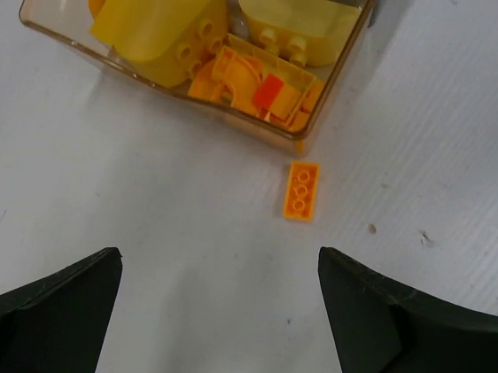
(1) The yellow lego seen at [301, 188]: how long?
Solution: 3 centimetres
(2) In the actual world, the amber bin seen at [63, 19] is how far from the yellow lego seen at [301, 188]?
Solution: 16 centimetres
